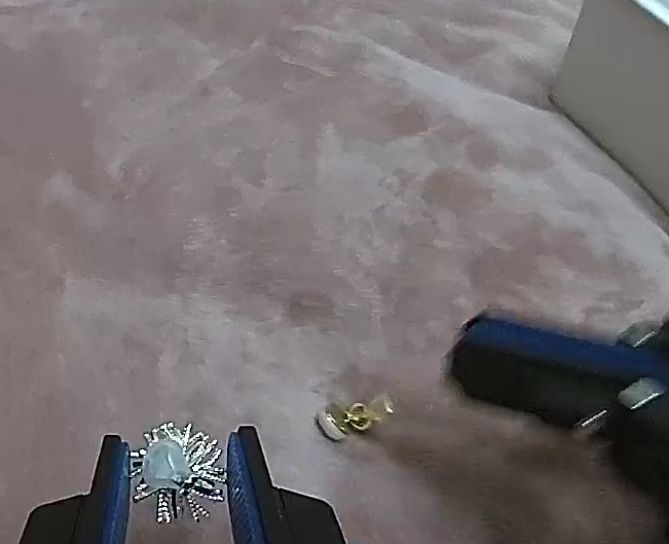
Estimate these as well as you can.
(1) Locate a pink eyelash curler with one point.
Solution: I can't find the pink eyelash curler in this picture.
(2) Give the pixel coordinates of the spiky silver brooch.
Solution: 176,472
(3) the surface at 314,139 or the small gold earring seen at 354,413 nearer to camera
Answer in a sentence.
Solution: Comparing the surface at 314,139 and the small gold earring seen at 354,413, the smaller distance from the camera belongs to the small gold earring seen at 354,413.
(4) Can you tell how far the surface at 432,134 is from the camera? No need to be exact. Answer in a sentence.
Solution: The camera sees the surface at 432,134 at a depth of 291 millimetres.
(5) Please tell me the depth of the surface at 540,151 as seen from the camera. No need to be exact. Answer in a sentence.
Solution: In this image, the depth of the surface at 540,151 is roughly 307 millimetres.
